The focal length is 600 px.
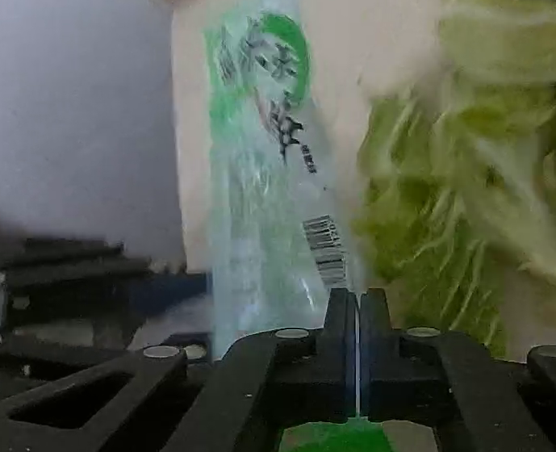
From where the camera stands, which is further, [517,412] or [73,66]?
[73,66]

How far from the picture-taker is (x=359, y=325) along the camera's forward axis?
0.359ft

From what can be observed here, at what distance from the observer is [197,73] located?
0.401m

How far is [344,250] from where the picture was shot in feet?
0.497

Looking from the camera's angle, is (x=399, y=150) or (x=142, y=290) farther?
(x=399, y=150)

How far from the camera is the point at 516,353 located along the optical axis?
0.207m

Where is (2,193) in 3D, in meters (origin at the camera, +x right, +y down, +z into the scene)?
(-0.306, -0.030, 0.622)

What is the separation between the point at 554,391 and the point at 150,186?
0.610 meters

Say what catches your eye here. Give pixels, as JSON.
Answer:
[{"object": "green wrapper", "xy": [274, 145]}]

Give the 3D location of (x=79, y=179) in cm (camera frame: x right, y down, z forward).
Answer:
(-21.5, -4.6, 62.7)

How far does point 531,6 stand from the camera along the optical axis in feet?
0.620

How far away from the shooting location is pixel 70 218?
0.673 m

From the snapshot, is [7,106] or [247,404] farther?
[7,106]

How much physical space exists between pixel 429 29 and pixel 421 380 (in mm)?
257

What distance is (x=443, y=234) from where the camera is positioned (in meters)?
0.219

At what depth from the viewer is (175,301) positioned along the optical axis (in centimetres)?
21.7

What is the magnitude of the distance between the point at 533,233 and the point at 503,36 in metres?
0.073
